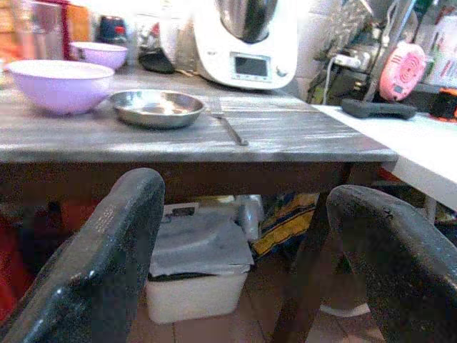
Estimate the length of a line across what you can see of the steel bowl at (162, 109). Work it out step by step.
Physical size ≈ 13.9 cm
Endpoints: (113, 104), (199, 113)
Size in pixels = √((199 - 113)² + (113 - 104)²) = 86 px
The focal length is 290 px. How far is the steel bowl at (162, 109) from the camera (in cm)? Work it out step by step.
Distance = focal length × physical size / size in pixels = 290 × 13.9 / 86 = 46.9 cm
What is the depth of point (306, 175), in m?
0.464
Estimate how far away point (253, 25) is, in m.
0.745
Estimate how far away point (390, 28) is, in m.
0.770
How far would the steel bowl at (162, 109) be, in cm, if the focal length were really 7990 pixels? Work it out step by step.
Distance = focal length × physical size / size in pixels = 7990 × 13.9 / 86 = 1291.4 cm
